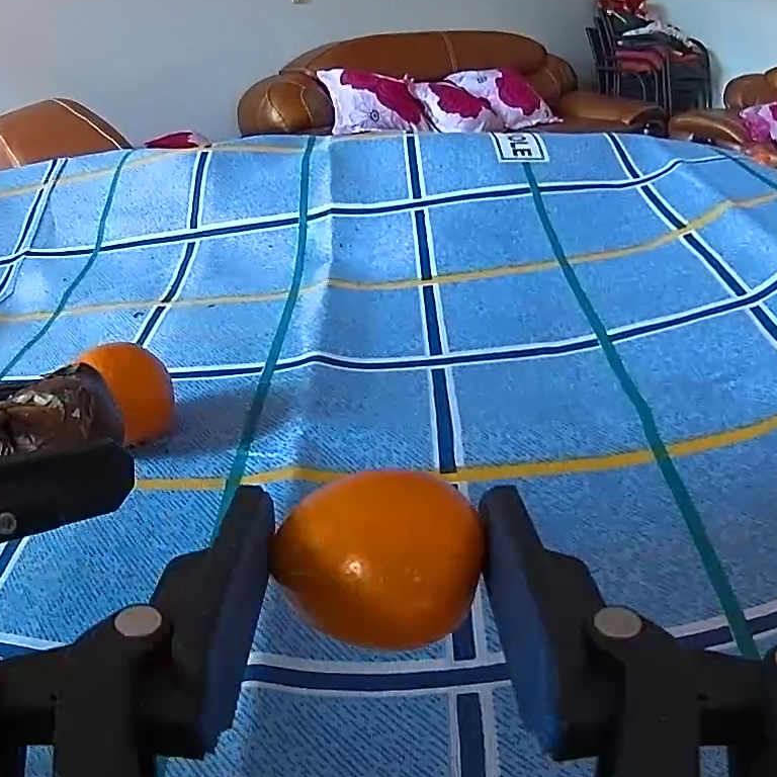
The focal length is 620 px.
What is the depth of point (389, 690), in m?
0.141
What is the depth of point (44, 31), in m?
2.067
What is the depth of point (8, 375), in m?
0.296
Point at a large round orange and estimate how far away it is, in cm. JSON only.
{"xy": [377, 556], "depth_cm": 10.0}
